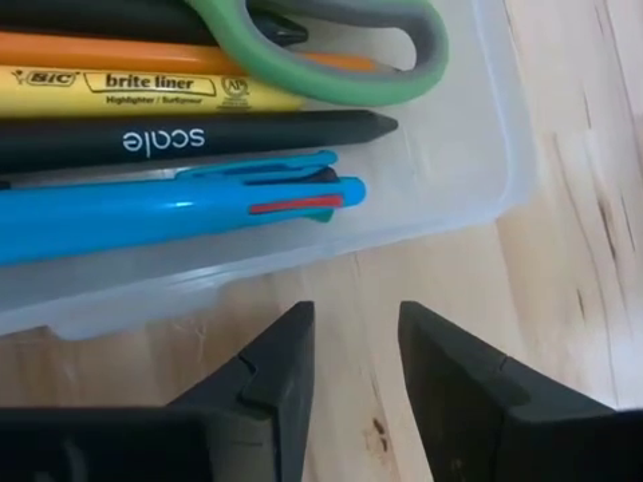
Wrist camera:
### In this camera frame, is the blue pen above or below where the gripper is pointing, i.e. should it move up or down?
Move up in the image.

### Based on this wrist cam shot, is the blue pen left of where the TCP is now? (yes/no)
Yes.

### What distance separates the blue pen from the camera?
8.6 centimetres.

